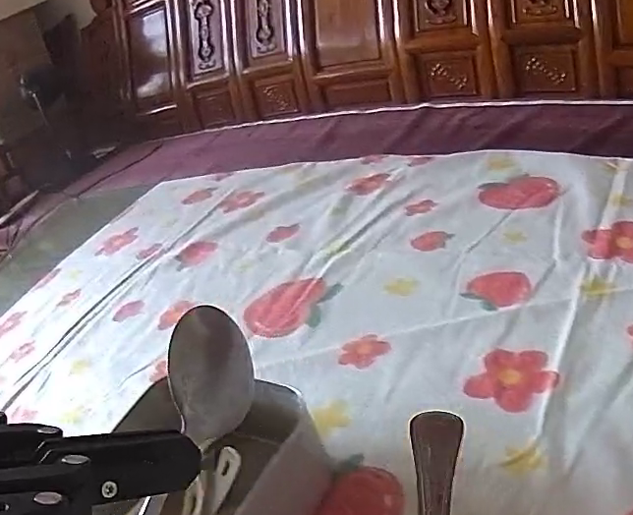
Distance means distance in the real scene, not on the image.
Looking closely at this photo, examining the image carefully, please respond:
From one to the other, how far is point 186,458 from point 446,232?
1.267 ft

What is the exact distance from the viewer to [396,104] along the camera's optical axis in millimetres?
1379

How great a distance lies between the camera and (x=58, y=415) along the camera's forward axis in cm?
47.6

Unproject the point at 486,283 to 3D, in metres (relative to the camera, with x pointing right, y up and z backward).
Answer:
(0.126, -0.018, -0.442)

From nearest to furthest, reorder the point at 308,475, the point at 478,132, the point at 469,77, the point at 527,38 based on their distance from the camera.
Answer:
1. the point at 308,475
2. the point at 478,132
3. the point at 527,38
4. the point at 469,77

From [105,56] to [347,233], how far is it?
168.1 centimetres

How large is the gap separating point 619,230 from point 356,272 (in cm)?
22.4

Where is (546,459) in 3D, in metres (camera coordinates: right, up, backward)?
(0.120, -0.103, -0.286)

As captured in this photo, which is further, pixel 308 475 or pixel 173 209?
pixel 173 209

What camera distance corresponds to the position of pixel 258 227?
2.163ft

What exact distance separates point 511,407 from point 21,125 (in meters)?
1.97

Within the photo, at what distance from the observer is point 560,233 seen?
477 millimetres

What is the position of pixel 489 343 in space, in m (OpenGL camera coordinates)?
(0.112, -0.055, -0.381)

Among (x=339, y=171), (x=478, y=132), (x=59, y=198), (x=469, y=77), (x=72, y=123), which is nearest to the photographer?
(x=339, y=171)

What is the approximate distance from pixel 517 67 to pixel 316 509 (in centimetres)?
113.4

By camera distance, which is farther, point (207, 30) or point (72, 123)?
point (72, 123)

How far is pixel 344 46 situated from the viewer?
4.670 ft

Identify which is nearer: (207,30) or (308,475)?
(308,475)

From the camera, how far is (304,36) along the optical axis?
58.12 inches

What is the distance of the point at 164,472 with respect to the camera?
17.6cm

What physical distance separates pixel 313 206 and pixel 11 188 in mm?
1501

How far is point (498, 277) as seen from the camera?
0.45 meters

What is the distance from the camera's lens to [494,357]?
0.37 metres
